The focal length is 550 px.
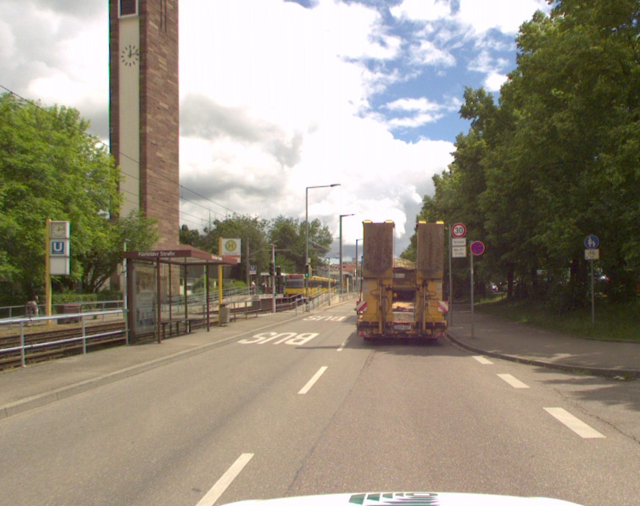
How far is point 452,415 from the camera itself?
257 inches

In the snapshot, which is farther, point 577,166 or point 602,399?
point 577,166

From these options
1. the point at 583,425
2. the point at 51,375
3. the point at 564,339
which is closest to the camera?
the point at 583,425

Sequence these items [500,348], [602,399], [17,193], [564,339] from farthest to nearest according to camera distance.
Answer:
[17,193]
[564,339]
[500,348]
[602,399]

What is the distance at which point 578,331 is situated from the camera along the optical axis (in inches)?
628

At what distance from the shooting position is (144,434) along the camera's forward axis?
19.8ft

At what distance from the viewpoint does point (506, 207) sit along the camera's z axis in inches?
725

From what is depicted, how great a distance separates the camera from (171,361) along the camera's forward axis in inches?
468

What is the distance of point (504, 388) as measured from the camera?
8109 mm

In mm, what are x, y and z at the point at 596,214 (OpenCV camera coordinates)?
(7517, -1034, 14019)

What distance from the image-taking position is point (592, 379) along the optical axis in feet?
29.3

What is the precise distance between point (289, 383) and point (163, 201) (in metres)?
49.4

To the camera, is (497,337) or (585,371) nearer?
(585,371)

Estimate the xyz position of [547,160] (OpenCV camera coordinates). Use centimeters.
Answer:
(686, -274, 1578)

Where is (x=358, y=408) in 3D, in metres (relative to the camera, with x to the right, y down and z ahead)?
(0.53, 2.01, 6.98)

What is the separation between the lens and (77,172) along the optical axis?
3479 centimetres

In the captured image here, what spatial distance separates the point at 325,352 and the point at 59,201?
2082cm

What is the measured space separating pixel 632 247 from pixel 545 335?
4.48 metres

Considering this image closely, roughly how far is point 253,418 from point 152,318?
334 inches

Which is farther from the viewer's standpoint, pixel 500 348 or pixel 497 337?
pixel 497 337

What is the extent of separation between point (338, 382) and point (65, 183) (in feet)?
79.6

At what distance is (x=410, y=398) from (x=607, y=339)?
882 cm

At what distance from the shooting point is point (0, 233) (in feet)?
81.0
